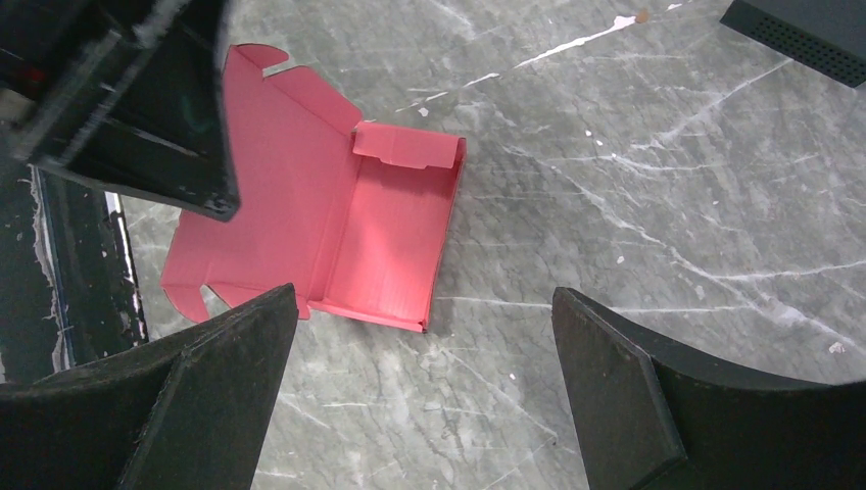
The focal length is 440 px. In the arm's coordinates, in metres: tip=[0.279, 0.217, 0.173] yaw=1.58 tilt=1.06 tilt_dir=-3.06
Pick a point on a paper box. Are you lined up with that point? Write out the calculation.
Paper box: pixel (335, 230)
Where the gripper would land if lowered straight down: (462, 312)
Offset right in the picture ≈ -0.089 m
Offset up in the picture ≈ 0.058 m
Picture right, in the arm's axes = (cos(yaw), sin(yaw)) = (cos(1.58), sin(1.58)) = (-0.009, 1.000)
Picture up, in the arm's axes = (-sin(yaw), cos(yaw)) = (-1.000, -0.009)
Move = offset right × picture right + offset up × picture up = -0.089 × (-0.009, 1.000) + 0.058 × (-1.000, -0.009) = (-0.057, -0.090) m
Target = tip + move = (0.279, 0.217) + (-0.057, -0.090) = (0.222, 0.127) m
Length of the move = √((-0.057)² + (-0.090)²) = 0.107 m
Lined up (within 0.02 m)? 0.107 ≥ 0.02, so no
